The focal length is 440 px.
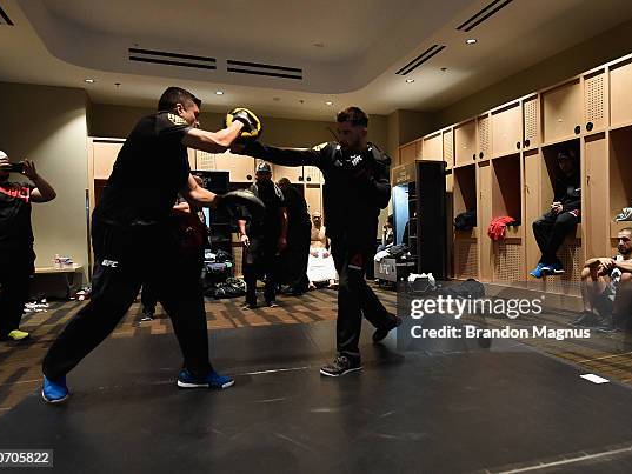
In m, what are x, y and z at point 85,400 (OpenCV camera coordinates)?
(-1.01, 0.71, 1.97)

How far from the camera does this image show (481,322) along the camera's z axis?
3581 mm

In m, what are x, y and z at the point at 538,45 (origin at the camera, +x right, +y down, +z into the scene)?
(2.75, -2.37, 5.35)

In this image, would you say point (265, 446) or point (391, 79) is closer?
point (265, 446)

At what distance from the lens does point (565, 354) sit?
2.73 m

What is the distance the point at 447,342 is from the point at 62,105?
656 centimetres

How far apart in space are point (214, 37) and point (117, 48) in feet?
4.30

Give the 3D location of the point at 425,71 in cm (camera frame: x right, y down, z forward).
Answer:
(155, -234, 617)

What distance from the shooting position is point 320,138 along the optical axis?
28.7 ft

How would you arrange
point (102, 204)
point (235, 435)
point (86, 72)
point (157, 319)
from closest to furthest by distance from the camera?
1. point (235, 435)
2. point (102, 204)
3. point (157, 319)
4. point (86, 72)

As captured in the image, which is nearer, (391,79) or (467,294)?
(467,294)

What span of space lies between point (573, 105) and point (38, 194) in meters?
5.11

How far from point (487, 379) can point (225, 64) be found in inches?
226

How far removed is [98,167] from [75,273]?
1647 mm

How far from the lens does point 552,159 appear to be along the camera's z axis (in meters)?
5.02

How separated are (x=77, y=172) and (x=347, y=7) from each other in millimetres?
4598

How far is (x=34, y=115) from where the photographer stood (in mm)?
6560

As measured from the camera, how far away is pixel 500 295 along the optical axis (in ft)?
17.6

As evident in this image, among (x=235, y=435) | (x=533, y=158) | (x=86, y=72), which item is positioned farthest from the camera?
(x=86, y=72)

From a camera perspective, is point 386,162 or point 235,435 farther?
point 386,162

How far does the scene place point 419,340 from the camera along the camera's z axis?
2.88 metres

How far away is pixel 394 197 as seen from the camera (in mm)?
7549

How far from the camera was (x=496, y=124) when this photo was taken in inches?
226
